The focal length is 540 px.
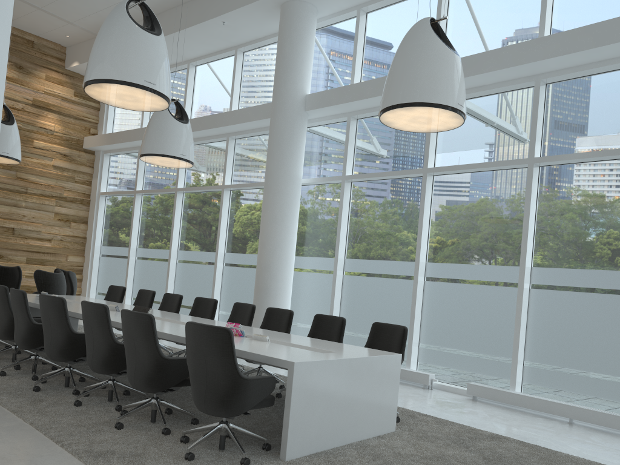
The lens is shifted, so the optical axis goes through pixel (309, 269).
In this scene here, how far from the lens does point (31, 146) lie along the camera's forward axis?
42.9 feet

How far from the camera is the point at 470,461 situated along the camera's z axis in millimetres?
4327

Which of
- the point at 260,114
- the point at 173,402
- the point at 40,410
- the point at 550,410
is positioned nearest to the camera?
the point at 40,410

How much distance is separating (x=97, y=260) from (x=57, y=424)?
10.5 meters

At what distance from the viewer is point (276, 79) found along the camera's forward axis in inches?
368

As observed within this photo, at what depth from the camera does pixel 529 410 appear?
668cm

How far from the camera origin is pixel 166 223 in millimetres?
12605

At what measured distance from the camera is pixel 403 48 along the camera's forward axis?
5.31 metres

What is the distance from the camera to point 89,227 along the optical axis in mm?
14124

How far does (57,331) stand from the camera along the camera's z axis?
5.36 m

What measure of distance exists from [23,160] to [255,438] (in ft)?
38.3

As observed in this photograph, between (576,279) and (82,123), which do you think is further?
(82,123)

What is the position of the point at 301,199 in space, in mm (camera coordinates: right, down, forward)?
(-163, -1303, 9969)

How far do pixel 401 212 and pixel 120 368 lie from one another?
16.7 feet

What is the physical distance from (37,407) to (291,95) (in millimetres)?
6456

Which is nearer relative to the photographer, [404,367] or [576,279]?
[576,279]

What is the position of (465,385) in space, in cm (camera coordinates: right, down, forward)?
(217, 162, 748)

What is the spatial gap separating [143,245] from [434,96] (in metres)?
9.62

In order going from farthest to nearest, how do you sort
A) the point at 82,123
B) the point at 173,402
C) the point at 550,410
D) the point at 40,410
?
the point at 82,123, the point at 550,410, the point at 173,402, the point at 40,410

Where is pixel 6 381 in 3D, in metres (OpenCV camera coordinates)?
(-3.18, 1.17, 5.63)

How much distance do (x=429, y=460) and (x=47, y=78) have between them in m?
13.3

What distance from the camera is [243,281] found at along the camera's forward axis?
10821 millimetres

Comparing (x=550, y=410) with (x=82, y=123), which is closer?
(x=550, y=410)
